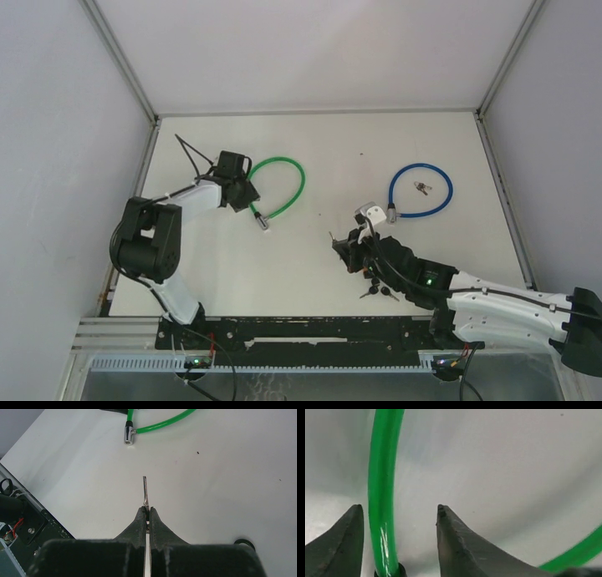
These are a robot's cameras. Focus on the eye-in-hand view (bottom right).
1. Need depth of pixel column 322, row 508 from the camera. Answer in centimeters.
14.9 centimeters
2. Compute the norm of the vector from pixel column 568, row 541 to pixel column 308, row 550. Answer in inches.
8.3 inches
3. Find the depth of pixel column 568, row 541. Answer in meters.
0.252 meters
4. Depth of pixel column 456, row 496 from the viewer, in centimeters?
18.6 centimeters
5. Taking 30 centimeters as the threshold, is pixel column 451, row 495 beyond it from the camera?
Nope
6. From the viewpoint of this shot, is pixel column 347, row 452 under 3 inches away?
Nope
